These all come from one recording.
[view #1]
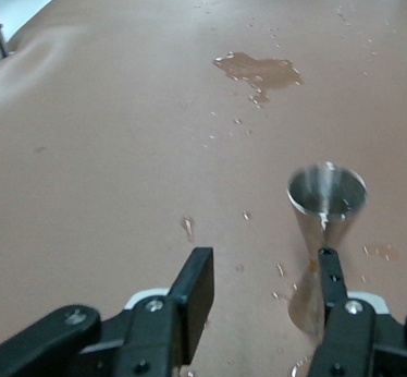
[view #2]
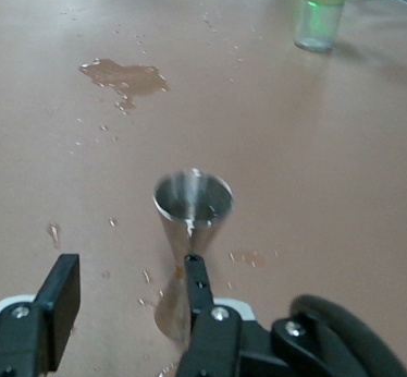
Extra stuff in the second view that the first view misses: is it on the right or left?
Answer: Right
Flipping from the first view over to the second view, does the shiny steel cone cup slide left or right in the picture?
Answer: Left
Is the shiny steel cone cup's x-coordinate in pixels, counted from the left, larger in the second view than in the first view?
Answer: No
